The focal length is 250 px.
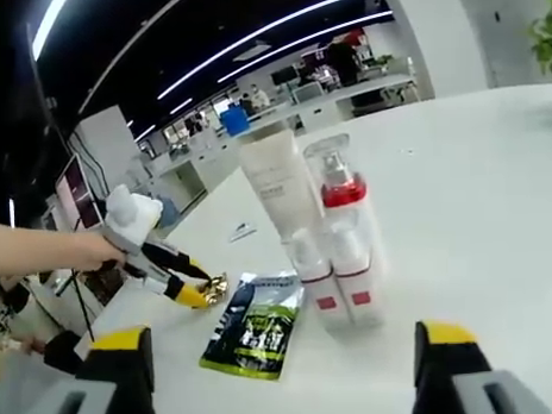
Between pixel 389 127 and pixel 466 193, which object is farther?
pixel 389 127

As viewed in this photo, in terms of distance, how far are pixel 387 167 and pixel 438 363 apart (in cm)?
47.6

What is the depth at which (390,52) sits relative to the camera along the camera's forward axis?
13.126 ft

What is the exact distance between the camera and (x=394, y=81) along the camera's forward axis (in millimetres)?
2184

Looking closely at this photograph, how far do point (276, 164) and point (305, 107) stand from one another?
7.762 ft

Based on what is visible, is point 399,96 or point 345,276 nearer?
point 345,276

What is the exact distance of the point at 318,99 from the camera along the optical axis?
2830 millimetres

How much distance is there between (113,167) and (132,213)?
4114mm

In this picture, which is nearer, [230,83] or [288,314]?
[288,314]

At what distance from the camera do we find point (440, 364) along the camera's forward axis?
0.206 feet

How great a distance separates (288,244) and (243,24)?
4642 millimetres

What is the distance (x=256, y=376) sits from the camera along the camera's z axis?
0.675ft

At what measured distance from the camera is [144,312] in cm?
40.0

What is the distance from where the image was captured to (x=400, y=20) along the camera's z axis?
187.5 cm

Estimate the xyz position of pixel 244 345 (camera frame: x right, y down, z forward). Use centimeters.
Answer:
(-3.6, 15.4, 24.6)

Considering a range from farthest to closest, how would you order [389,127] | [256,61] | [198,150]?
[256,61], [198,150], [389,127]

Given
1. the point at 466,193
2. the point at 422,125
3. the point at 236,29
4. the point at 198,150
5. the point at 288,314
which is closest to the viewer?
the point at 288,314

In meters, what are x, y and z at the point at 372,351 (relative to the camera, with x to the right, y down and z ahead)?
(0.085, 0.127, 0.181)

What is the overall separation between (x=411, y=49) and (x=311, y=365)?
3.027 metres

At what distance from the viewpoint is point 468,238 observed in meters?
0.229

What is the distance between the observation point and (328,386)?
170 mm

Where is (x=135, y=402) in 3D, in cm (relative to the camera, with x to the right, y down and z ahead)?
(-4.8, 6.5, 5.4)

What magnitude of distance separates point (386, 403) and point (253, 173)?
22.2 centimetres
